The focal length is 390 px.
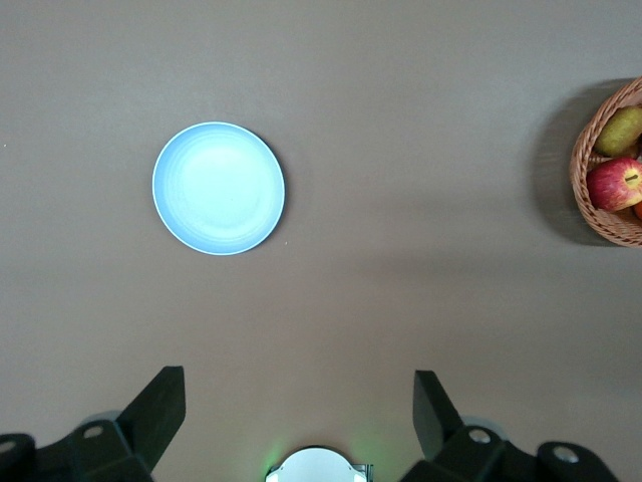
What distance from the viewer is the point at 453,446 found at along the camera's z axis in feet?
0.34

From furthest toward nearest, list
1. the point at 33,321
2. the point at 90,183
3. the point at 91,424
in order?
the point at 33,321
the point at 90,183
the point at 91,424

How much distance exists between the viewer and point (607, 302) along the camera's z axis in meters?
0.65

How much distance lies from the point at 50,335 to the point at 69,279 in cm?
11.4

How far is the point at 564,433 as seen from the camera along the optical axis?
70.7cm

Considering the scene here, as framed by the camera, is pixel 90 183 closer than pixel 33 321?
Yes

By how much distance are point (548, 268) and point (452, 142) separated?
265mm

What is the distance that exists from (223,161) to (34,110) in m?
0.29

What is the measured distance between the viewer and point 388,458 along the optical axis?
72.2 centimetres

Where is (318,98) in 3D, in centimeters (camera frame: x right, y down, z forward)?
(-0.8, -21.6, 57.4)

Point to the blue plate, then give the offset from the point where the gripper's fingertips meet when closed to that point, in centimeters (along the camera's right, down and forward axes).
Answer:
(218, 187), offset (-15.3, -15.2, 43.5)

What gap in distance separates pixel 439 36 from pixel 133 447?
609 mm

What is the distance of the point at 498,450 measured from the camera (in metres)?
0.10

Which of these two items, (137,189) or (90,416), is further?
(90,416)

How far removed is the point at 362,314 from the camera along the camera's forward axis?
65.4 centimetres

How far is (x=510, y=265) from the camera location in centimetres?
63.4

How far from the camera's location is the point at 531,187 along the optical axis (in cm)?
60.4

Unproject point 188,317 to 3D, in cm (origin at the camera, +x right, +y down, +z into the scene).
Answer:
(-23.1, 12.3, 65.7)
